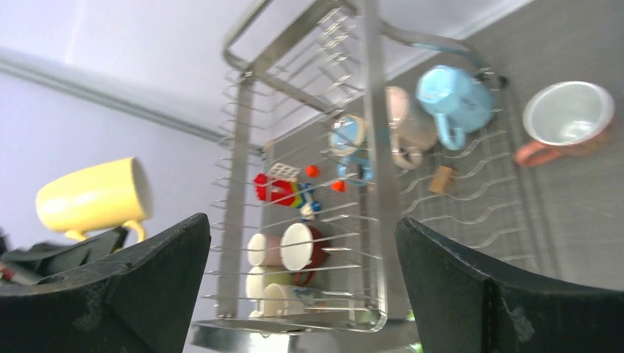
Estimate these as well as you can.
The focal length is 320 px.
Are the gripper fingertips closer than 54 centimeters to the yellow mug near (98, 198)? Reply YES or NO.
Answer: YES
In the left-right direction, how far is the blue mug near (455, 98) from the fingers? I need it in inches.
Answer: 8.6 inches to the right, approximately.
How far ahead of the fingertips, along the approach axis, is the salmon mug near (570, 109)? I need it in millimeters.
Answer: 244 millimeters more.
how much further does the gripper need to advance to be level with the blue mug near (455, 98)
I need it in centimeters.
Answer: Something like 30.4 centimeters.
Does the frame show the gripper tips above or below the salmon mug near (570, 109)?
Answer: The gripper tips appear below the salmon mug near (570, 109) in the frame.
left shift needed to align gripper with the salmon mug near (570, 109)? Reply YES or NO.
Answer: NO
